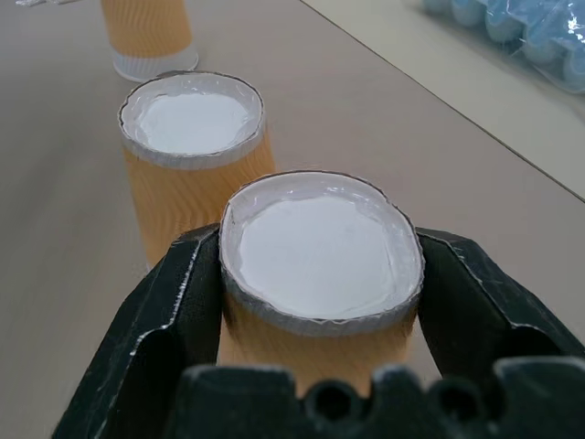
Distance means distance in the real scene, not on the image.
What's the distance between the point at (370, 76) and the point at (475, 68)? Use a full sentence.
The distance from the point at (370, 76) to the point at (475, 68) is 114 millimetres.

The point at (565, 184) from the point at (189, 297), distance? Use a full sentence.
Measured in 3D, the distance from the point at (565, 184) to the point at (189, 297) is 275 millimetres.

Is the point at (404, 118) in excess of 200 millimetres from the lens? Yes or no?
yes

